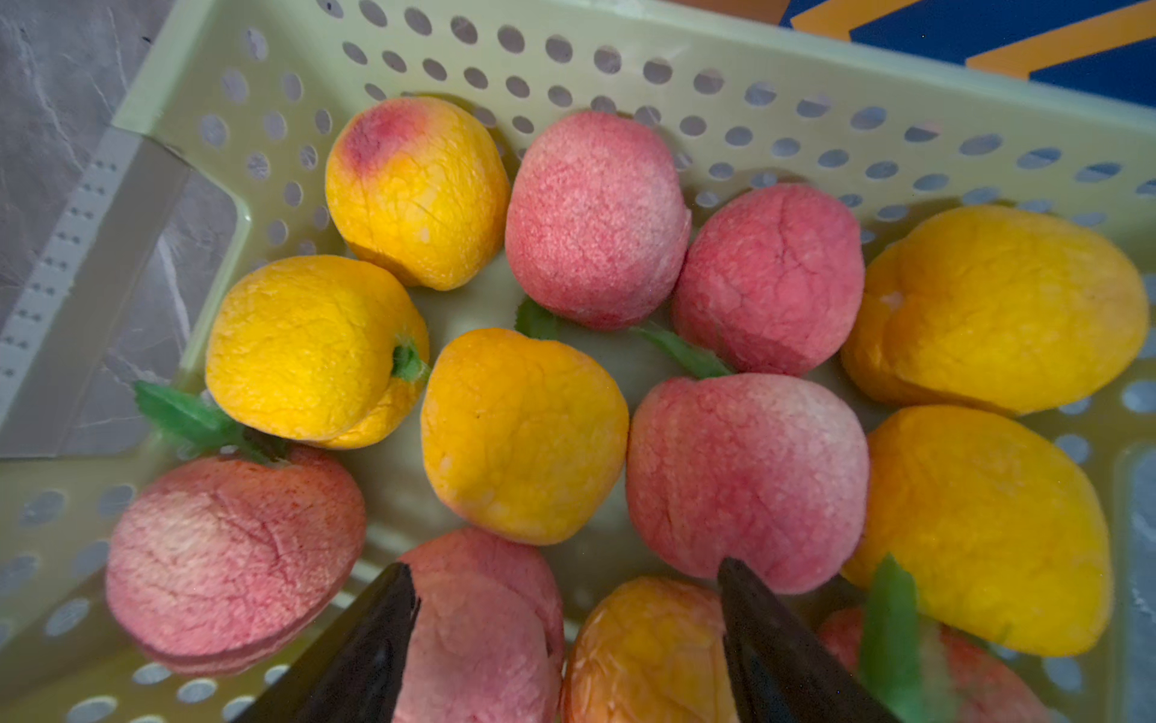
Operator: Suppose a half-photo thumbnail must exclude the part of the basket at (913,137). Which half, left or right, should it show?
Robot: left
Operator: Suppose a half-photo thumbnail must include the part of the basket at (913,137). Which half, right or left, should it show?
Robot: right
